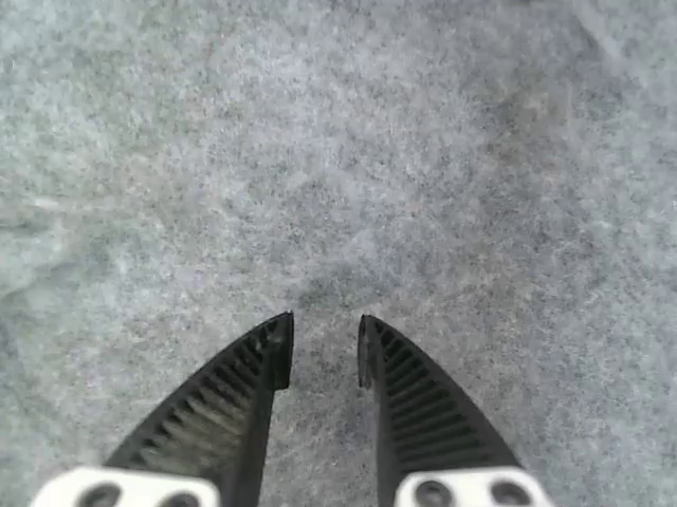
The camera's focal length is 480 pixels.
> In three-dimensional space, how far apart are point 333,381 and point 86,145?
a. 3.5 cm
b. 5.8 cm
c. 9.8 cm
c.
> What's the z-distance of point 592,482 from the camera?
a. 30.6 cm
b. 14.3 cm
b.
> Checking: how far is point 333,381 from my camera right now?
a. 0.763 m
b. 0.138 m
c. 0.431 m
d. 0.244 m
b.
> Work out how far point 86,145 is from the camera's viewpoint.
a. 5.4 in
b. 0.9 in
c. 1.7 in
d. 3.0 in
a.
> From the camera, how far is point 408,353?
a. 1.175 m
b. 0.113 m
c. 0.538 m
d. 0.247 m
b.
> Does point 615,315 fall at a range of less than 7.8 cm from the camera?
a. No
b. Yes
a.
